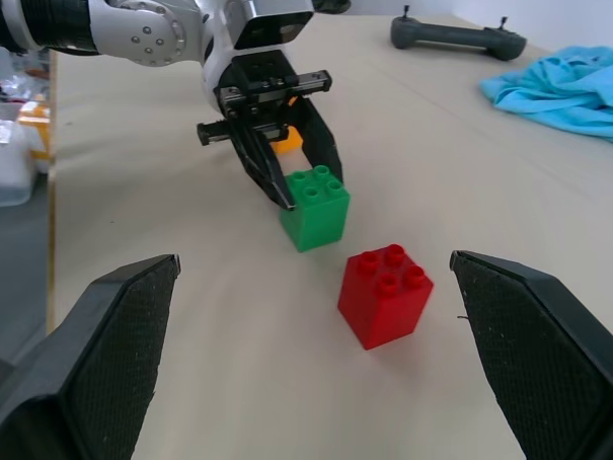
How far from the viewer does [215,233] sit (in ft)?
0.848

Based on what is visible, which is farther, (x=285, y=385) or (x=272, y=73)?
(x=272, y=73)

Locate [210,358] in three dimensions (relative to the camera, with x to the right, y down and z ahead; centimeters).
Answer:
(-4.6, 6.2, 19.0)

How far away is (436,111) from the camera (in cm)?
45.6

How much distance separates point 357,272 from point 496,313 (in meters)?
0.110

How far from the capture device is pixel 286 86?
26.4 cm

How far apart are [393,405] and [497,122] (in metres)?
0.384

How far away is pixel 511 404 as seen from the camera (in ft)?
0.254

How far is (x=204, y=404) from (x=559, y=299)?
0.150 m

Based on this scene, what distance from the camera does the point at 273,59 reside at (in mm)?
266

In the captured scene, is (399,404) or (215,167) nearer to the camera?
(399,404)

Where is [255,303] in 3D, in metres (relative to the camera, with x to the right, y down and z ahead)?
(-0.028, 0.040, 0.218)

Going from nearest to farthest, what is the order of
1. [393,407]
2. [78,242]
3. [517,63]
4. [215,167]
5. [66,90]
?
[393,407] < [78,242] < [215,167] < [66,90] < [517,63]

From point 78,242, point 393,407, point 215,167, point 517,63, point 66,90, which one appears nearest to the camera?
point 393,407

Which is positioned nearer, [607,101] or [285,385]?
[285,385]

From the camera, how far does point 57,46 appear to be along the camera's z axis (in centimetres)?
27.9

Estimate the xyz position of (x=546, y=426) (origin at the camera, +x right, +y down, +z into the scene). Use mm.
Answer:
(41, 33, 68)

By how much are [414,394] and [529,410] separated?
0.122 metres

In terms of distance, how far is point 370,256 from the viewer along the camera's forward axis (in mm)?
195

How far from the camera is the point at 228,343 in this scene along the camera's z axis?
0.197 meters

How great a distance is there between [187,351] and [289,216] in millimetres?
102

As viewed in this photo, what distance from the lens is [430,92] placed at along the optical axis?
1.647 ft

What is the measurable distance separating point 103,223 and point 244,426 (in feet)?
0.539
